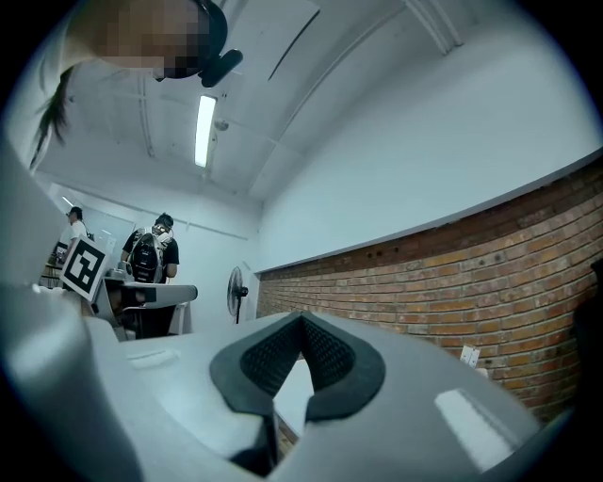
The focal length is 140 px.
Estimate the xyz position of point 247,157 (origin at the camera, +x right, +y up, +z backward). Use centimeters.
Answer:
(-100.1, 155.6, -237.5)

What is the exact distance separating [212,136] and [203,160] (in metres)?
0.444

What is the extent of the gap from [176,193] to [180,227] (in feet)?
2.591

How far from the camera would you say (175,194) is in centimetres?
236.8

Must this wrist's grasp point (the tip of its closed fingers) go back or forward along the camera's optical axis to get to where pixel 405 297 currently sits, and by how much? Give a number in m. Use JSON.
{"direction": "forward", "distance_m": 0.578}

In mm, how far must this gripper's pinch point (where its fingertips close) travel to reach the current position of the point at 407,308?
896

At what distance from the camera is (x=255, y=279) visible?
2.839 m

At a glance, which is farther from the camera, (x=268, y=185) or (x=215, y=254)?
(x=268, y=185)

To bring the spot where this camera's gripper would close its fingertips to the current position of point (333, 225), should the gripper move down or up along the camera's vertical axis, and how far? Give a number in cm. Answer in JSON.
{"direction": "up", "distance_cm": 17.7}

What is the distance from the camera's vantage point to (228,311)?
2.402m

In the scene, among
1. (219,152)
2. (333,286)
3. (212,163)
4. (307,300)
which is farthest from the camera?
(212,163)

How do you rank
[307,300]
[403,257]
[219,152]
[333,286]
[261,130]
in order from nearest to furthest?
[403,257], [333,286], [307,300], [261,130], [219,152]

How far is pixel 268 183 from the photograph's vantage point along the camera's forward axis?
9.482 feet

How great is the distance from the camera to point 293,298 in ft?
5.430

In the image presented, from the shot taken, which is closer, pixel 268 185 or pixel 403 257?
pixel 403 257

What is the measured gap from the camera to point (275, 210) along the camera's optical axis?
2566 mm

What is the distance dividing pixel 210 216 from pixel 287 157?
198.7 cm

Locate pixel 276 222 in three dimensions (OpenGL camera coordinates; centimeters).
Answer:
(-40.5, 29.4, -237.3)

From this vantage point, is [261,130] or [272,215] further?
[272,215]

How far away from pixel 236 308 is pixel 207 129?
2.727 m

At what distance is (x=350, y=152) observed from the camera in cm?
119.9

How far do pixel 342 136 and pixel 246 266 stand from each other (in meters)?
2.806

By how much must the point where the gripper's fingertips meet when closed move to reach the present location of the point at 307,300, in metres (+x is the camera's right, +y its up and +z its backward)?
(0.082, -0.586, -1.315)

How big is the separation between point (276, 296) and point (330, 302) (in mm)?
1112

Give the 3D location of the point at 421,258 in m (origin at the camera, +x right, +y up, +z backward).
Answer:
(0.696, -0.106, -0.669)

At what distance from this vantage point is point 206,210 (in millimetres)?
2706

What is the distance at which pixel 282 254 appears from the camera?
1867 millimetres
